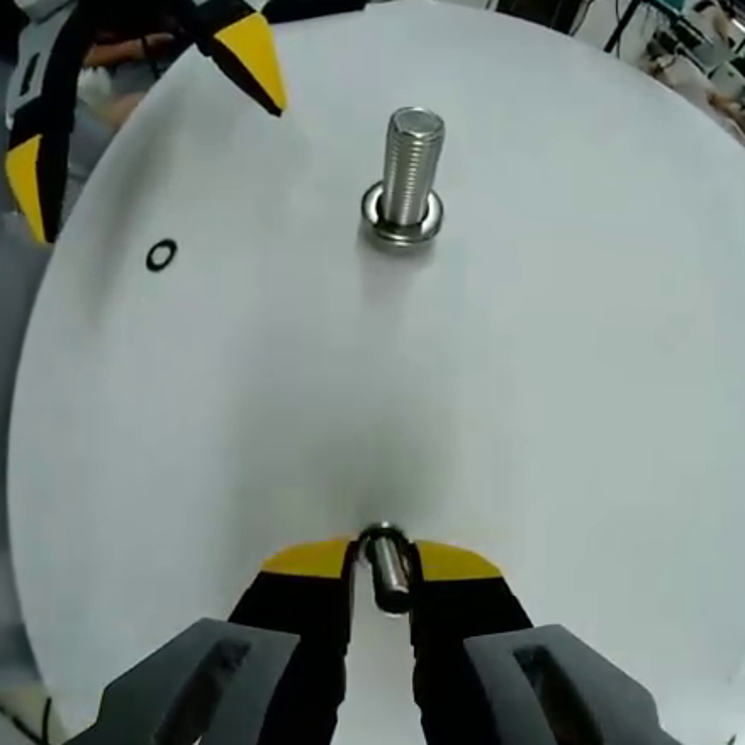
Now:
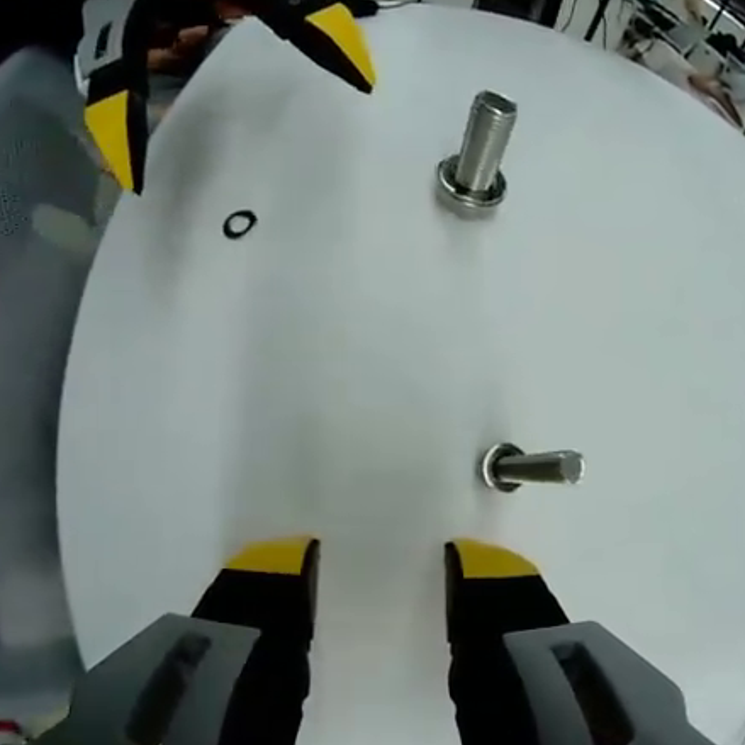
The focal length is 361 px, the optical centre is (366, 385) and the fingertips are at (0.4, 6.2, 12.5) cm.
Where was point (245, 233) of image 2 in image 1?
[165, 265]
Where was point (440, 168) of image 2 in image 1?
[367, 199]
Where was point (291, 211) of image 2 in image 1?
[217, 239]
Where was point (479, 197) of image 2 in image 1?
[409, 233]
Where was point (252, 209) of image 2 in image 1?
[174, 238]
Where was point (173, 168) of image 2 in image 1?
[121, 183]
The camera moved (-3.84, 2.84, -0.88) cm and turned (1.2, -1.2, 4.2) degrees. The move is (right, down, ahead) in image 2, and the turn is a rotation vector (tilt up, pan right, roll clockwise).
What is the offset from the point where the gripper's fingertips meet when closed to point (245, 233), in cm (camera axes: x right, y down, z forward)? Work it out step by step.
Same point in image 1: (165, 265)
Lens distortion: too large to triangulate
Estimated depth ≈ 16.5 cm
Right of the camera ≈ -6.2 cm
Down from the camera ≈ -7.8 cm
Offset = (right, down, depth) - fingertips = (-6.2, -7.8, 16.5) - (0.4, 6.2, 12.5) = (-6.6, -14.0, 4.0) cm
Between the fingers? no
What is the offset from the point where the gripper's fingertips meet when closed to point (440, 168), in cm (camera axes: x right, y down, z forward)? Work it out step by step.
Same point in image 1: (367, 199)
Lens distortion: too large to triangulate
Estimated depth ≈ 15.4 cm
Right of the camera ≈ 3.7 cm
Down from the camera ≈ -10.8 cm
Offset = (right, down, depth) - fingertips = (3.7, -10.8, 15.4) - (0.4, 6.2, 12.5) = (3.3, -17.0, 2.9) cm
Between the fingers? no
